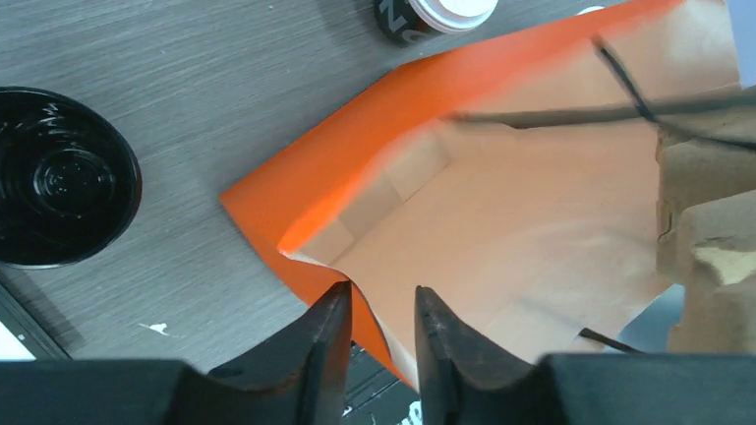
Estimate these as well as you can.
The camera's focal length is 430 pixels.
L/R offset to the cup near (56, 181): 8.7 inches to the left.
